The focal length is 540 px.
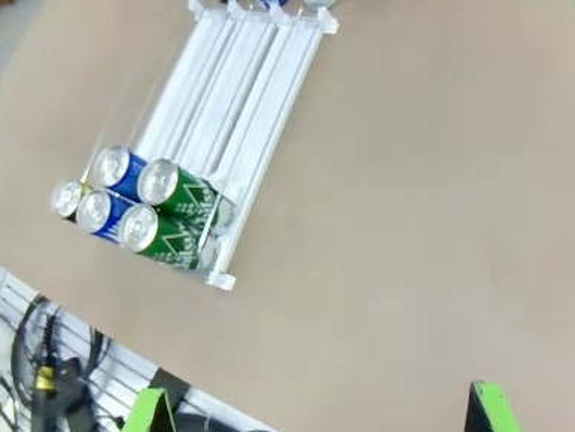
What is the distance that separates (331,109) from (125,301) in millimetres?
374

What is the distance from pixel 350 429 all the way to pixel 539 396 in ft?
0.663

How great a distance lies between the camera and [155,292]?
69.7 centimetres

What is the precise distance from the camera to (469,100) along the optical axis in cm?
59.4

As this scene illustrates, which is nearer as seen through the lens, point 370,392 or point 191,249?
point 370,392

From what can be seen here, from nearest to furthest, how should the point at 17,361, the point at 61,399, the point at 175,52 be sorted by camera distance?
the point at 175,52 → the point at 61,399 → the point at 17,361

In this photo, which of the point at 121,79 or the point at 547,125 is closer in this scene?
the point at 547,125

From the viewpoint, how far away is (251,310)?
2.079 ft

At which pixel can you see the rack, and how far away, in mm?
(240, 78), 730 mm

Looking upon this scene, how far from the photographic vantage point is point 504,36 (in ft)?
1.959

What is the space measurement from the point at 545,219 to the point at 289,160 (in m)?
0.312

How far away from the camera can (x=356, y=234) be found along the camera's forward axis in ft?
1.986

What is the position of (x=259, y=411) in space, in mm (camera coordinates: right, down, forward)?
(-34, 223, 593)

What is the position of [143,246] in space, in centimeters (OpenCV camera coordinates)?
(-14.8, 3.1, 54.4)

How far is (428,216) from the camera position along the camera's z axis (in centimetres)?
57.8

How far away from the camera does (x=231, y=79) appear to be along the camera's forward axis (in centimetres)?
73.5

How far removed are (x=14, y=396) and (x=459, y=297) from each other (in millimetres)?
832

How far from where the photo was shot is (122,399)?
0.847 meters
